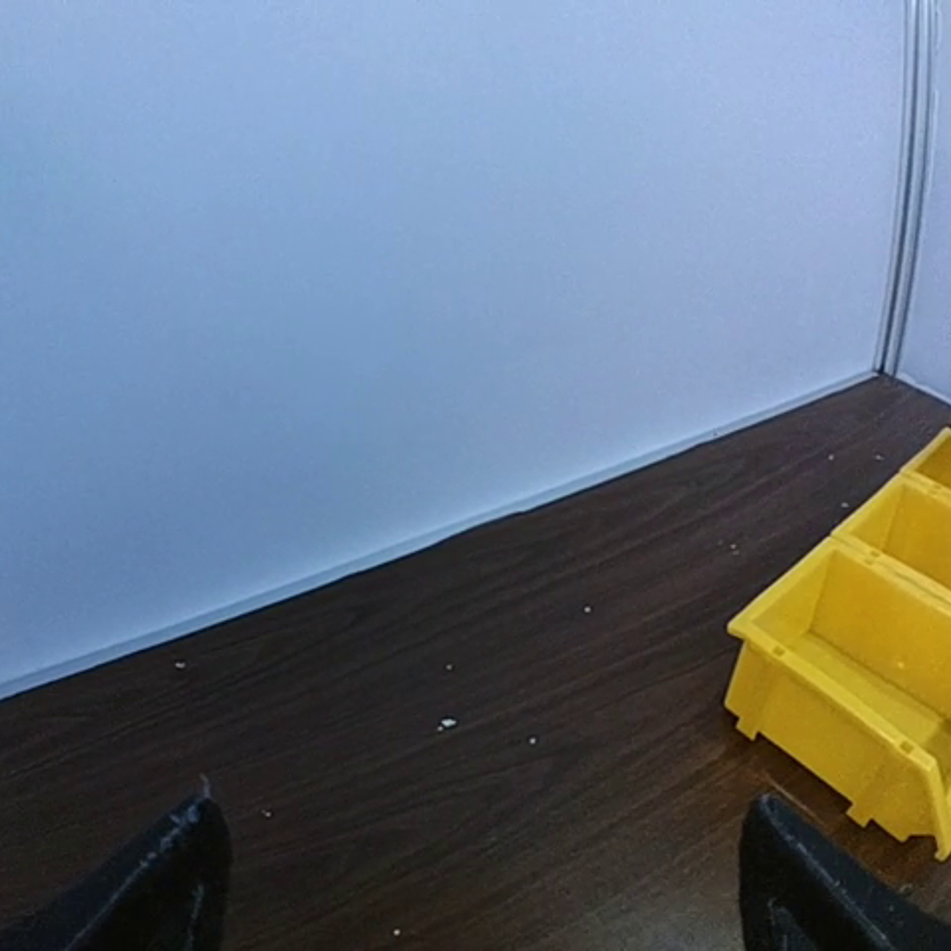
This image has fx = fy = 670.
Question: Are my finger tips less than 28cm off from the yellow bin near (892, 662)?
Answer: No

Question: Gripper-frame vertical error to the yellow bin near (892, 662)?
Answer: 16.7cm down

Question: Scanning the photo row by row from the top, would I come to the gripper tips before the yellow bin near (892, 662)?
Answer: No

